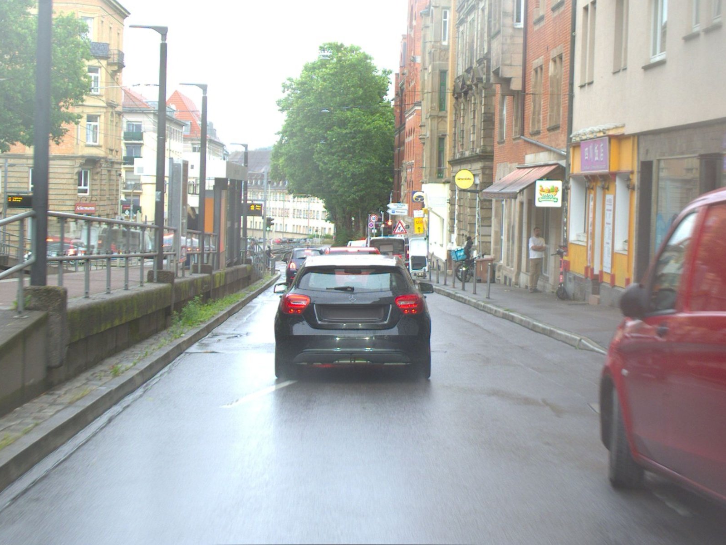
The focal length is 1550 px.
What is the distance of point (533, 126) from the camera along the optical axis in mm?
52017

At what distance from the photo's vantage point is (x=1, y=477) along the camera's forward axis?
9.14 metres

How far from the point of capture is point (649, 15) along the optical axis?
3079cm

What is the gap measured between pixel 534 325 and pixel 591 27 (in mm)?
13174

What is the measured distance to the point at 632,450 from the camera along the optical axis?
9.51 meters

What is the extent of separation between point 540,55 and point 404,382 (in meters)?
34.1

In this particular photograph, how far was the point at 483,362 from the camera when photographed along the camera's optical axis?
19826 millimetres

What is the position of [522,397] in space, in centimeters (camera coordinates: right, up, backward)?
(159, -123, -1548)

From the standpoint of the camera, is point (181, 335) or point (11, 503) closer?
point (11, 503)

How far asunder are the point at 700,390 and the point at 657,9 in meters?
23.3

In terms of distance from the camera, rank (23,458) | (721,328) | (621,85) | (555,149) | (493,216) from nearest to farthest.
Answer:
(721,328) < (23,458) < (621,85) < (555,149) < (493,216)

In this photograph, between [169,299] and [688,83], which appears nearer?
[169,299]

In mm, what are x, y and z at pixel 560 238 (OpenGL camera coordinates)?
(5955, 1007, -47023)

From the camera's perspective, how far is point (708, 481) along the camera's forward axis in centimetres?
785

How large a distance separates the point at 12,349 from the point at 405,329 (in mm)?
5770

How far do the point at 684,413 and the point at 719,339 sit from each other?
0.92 meters

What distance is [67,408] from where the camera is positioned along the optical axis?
12584 millimetres

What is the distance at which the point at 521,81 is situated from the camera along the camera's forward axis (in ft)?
174

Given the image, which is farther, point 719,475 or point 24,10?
point 24,10

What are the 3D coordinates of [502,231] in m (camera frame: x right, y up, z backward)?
(5.57, 1.61, -62.11)

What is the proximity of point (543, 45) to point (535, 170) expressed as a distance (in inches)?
179

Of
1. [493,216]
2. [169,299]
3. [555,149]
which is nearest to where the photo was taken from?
[169,299]

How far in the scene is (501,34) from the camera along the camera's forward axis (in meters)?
61.8
